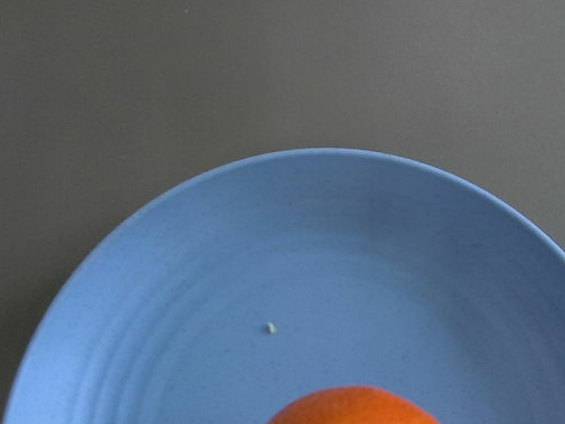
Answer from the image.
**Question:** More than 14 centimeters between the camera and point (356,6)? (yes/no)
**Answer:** yes

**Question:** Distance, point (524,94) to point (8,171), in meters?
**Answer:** 0.237 meters

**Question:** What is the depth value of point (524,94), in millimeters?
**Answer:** 229 millimeters

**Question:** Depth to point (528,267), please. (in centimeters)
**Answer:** 18.9 centimeters

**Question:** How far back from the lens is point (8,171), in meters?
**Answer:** 0.242 meters

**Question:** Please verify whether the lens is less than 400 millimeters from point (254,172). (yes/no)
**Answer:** yes

